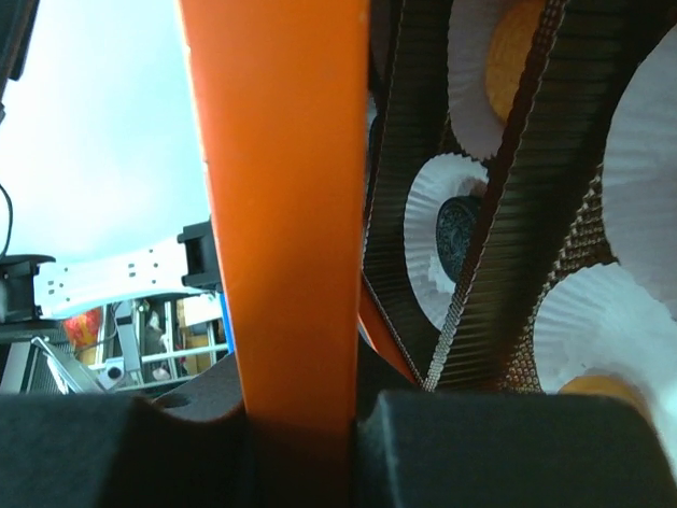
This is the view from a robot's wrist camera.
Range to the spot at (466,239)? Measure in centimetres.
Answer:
The spot at (466,239) sits about 23 centimetres away.
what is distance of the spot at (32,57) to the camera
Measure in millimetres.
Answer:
Around 603 millimetres.
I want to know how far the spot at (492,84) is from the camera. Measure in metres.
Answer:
Roughly 0.21 metres.
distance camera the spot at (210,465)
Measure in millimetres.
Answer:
Roughly 46 millimetres from the viewpoint.
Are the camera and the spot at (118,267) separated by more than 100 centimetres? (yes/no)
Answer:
No
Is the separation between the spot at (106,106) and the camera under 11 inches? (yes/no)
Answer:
No
